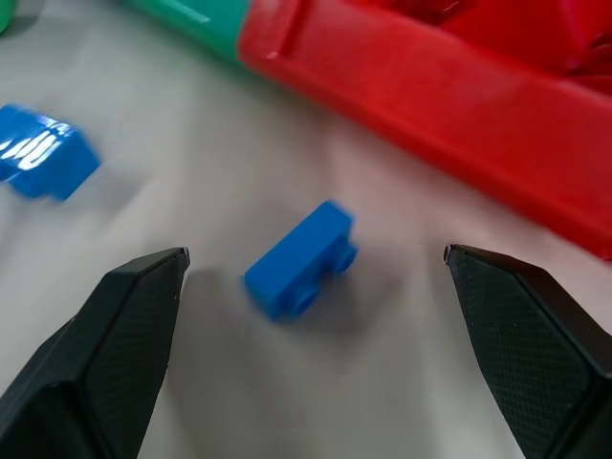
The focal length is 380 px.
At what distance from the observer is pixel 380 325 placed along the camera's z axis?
9.7cm

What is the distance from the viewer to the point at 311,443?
0.273 ft

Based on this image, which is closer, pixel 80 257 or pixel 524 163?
pixel 524 163

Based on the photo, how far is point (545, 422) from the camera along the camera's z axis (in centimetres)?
6.2

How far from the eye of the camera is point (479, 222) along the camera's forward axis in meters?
0.11

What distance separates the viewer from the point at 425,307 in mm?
99

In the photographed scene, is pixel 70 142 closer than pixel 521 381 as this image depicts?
No

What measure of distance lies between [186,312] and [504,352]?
74 millimetres

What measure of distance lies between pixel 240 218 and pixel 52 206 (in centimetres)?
5.8

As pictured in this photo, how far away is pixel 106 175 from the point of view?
0.393ft

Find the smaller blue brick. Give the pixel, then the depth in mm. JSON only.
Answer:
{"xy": [297, 260], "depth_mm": 88}

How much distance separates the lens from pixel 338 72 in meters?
0.08

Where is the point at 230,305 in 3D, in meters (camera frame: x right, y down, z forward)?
(-0.018, 0.020, 0.100)

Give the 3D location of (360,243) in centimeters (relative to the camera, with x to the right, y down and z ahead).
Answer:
(1.7, 0.4, 10.8)

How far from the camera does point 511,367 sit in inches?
2.81

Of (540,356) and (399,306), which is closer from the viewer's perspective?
(540,356)

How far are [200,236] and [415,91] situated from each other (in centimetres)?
6.9

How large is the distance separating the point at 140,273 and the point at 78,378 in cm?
2.3
